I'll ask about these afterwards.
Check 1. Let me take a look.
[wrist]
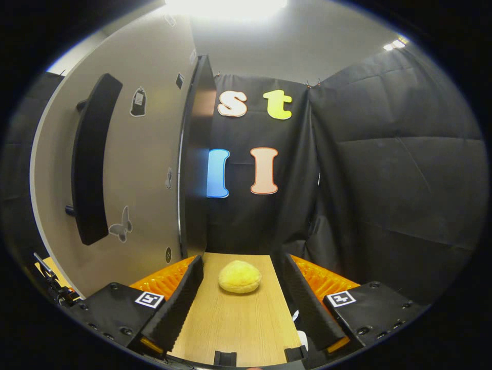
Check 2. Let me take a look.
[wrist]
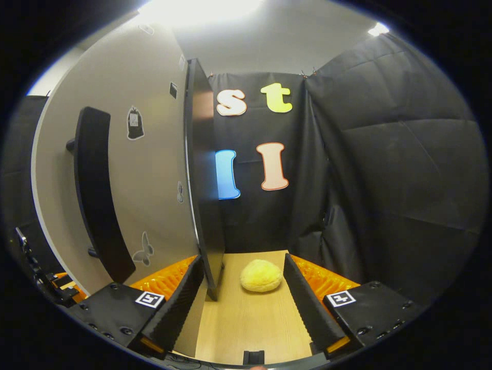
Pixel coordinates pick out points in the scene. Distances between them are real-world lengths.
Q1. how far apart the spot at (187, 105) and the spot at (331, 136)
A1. 29.6 inches

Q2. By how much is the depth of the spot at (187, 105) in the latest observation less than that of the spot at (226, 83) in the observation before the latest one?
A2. 22.8 inches

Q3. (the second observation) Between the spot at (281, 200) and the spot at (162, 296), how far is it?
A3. 35.7 inches

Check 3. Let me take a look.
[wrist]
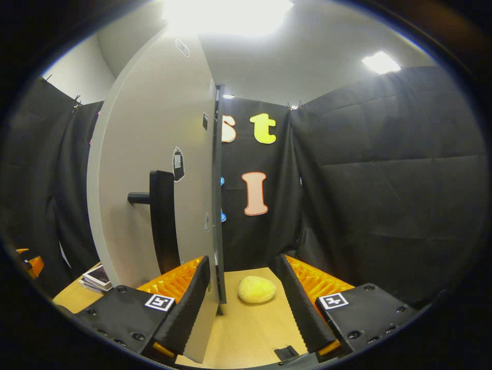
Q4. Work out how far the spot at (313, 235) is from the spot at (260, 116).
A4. 40.1 inches

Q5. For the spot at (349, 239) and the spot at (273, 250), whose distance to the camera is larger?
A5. the spot at (273, 250)

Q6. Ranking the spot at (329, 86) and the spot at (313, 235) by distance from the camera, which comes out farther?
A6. the spot at (329, 86)

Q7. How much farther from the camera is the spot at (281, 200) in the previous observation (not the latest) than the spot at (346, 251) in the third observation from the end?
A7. 13.1 inches

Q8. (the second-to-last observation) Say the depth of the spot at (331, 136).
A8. 30.4 inches

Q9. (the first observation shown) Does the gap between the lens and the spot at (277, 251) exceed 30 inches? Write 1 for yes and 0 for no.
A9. 1

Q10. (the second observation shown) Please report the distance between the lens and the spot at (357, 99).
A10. 20.1 inches

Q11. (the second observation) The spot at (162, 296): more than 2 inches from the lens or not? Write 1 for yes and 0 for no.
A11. 1

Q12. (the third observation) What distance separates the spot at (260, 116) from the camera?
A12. 43.9 inches

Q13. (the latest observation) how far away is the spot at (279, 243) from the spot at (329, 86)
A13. 65.2 inches

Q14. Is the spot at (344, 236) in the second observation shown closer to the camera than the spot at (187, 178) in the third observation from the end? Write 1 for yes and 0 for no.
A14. 0

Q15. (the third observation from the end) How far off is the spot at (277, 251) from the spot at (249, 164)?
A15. 24.9 inches

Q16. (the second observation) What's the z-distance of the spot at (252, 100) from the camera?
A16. 35.6 inches

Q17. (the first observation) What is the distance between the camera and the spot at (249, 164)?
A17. 36.4 inches

